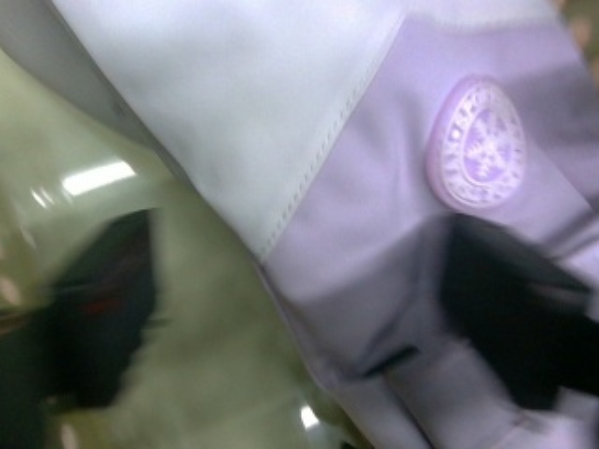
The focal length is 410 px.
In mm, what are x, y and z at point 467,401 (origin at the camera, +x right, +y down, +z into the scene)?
(39, 41, 98)

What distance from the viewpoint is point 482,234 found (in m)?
0.079

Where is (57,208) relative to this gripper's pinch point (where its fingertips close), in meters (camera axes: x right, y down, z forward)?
(-0.083, -0.013, 0.019)

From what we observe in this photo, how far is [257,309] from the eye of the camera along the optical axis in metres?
0.141

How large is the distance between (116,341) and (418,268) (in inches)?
2.44

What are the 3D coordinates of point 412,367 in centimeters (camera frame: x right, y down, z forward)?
(2.7, 3.4, 9.9)

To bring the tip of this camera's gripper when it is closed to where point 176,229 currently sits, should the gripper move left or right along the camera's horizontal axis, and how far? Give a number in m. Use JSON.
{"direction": "left", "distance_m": 0.042}

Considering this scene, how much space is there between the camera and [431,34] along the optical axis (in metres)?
0.088

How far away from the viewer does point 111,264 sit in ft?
0.223

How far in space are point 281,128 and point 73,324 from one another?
0.051 metres

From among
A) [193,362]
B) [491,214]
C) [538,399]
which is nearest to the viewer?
[538,399]

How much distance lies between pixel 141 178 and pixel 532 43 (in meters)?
0.123

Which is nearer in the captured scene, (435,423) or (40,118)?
(435,423)

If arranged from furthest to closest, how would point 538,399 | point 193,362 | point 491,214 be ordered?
1. point 193,362
2. point 491,214
3. point 538,399

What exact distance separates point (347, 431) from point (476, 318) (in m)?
0.085

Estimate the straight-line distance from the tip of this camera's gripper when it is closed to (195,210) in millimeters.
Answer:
48

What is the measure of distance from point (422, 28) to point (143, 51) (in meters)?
0.057

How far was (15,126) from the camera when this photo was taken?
13.5 cm

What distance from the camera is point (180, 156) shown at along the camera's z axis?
85mm

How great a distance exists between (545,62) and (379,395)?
0.303 feet

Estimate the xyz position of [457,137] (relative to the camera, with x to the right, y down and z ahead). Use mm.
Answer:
(34, -19, 91)

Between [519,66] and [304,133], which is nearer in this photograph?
[304,133]

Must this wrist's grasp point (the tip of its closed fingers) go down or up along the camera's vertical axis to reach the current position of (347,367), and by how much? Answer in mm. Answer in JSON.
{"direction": "down", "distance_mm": 27}

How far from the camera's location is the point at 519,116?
0.104 m

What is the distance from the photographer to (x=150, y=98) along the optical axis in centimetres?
8.1

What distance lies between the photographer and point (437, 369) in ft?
0.323

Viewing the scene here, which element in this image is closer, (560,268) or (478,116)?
(560,268)
